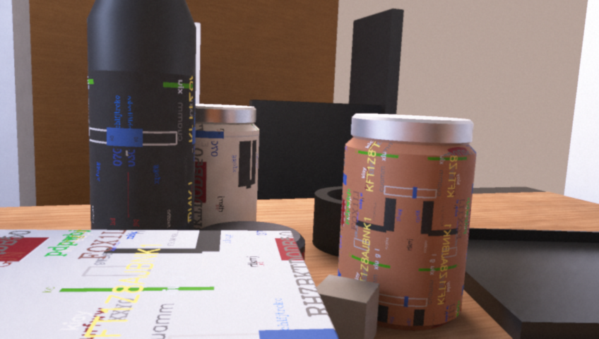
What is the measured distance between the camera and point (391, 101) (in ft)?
6.887

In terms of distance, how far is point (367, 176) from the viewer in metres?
0.290

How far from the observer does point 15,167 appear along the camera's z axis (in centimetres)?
180.4

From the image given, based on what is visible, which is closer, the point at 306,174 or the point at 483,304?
the point at 483,304

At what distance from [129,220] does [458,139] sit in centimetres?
22.5

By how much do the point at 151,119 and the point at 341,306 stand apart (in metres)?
0.179

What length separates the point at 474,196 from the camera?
747 millimetres

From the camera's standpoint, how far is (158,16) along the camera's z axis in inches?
12.81

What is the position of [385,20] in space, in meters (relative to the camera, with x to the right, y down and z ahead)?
(0.369, -0.638, 2.091)

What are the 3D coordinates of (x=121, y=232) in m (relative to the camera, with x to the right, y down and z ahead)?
(-0.095, 0.034, 0.260)

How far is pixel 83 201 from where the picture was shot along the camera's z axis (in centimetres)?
346.5

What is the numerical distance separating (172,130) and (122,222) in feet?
0.238

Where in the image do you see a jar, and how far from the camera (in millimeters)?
(408, 215), 281 millimeters

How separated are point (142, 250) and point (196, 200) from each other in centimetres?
17.7

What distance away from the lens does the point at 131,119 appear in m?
0.329

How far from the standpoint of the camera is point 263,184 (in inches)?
77.47

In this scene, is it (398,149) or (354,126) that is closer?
(398,149)

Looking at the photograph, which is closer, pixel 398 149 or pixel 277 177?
pixel 398 149
